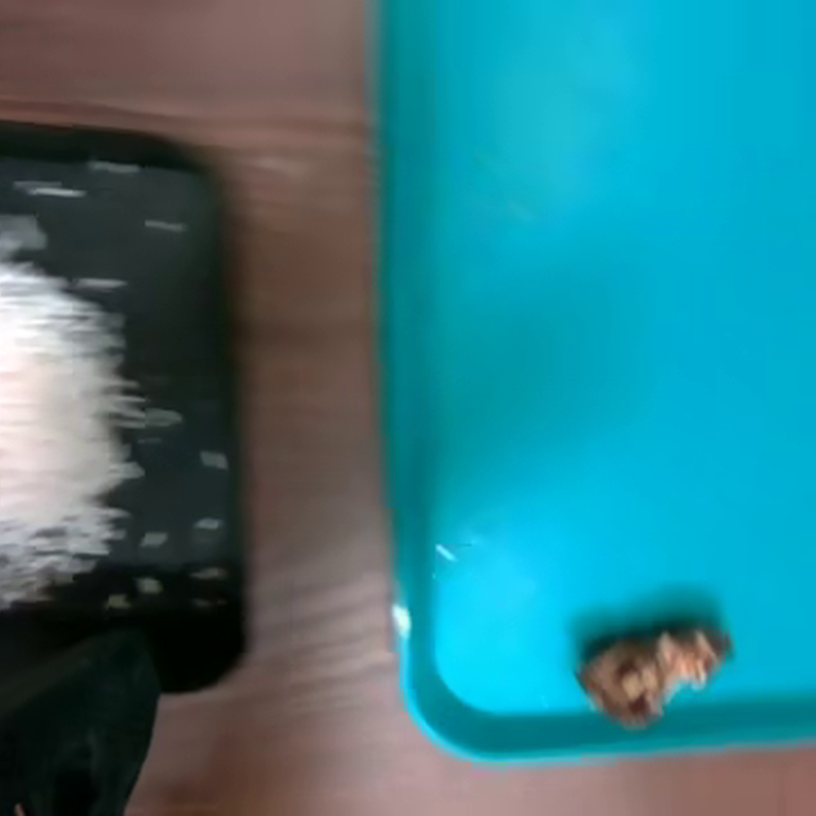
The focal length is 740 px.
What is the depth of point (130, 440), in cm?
26.6
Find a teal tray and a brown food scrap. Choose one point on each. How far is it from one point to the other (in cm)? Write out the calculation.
Teal tray: at (783, 223), depth ≈ 27.6 cm
Brown food scrap: at (635, 672), depth ≈ 30.4 cm
Gap across the image ≈ 18.6 cm
Depth gap = 30.4 - 27.6 = 2.8 cm
Straight-line distance = √(gap across the image² + depth gap²) = √(18.6² + 2.8²) = 18.8 cm
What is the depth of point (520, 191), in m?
0.260
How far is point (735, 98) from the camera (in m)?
0.260
